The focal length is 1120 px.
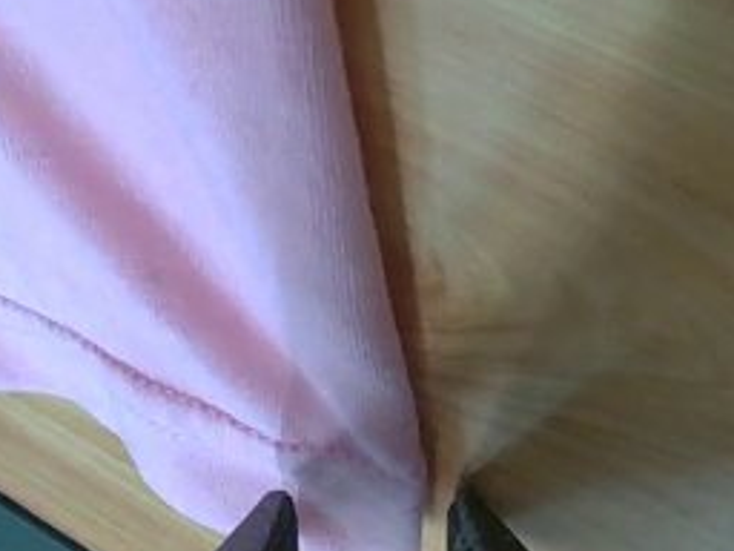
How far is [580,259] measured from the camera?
0.102m

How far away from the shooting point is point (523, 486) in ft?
0.443

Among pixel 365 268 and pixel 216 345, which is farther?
pixel 216 345

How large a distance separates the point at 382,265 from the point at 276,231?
1.2cm

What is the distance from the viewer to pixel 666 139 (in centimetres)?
8.7

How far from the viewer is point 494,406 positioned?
12.6 cm

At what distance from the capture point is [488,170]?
0.101 m

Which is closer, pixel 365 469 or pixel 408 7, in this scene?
pixel 408 7

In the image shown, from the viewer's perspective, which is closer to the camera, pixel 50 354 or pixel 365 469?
pixel 365 469

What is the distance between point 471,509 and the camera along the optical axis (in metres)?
0.131

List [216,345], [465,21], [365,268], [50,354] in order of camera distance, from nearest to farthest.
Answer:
[465,21], [365,268], [216,345], [50,354]

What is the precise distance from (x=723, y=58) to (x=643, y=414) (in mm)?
44

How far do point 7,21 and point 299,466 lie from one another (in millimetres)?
64

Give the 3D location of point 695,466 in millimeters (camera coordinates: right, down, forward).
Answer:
(34, 20, 114)

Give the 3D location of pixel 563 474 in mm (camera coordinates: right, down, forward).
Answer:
(23, 23, 129)

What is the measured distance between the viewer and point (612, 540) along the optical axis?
132mm

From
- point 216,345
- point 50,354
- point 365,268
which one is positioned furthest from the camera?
point 50,354

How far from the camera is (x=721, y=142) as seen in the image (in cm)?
8.5

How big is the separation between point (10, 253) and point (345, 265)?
6.0 cm

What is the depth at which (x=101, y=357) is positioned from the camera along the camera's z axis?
0.156 meters

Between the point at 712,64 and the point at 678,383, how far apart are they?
37mm

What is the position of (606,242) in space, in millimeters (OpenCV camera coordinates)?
(21, -3, 99)

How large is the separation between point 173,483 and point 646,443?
0.076 metres
